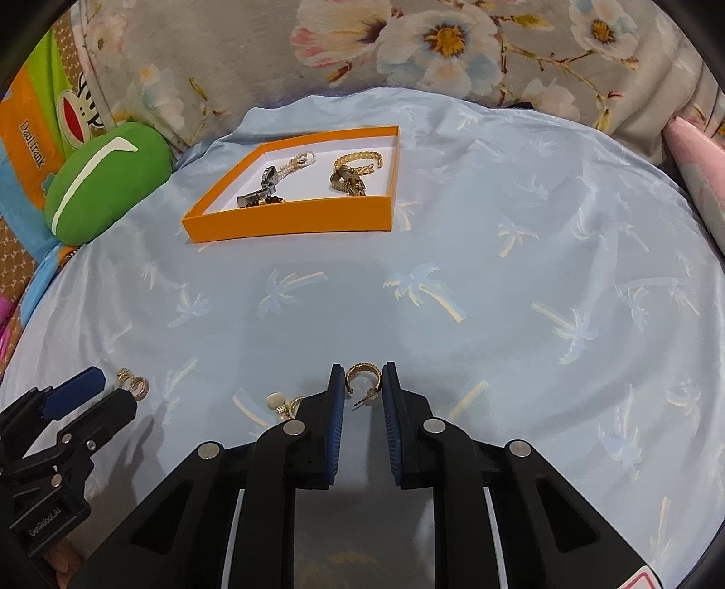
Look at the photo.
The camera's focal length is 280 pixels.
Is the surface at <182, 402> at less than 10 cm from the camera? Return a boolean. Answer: false
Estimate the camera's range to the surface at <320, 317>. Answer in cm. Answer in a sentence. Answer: That's 16.6 cm.
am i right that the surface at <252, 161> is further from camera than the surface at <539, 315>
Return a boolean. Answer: true
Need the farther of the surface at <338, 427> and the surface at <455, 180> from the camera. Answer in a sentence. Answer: That would be the surface at <455, 180>.
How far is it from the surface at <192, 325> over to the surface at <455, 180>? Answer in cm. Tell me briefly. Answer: Roughly 26.8 cm.
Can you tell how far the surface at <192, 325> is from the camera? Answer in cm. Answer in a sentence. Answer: The surface at <192, 325> sits about 17.3 cm away.
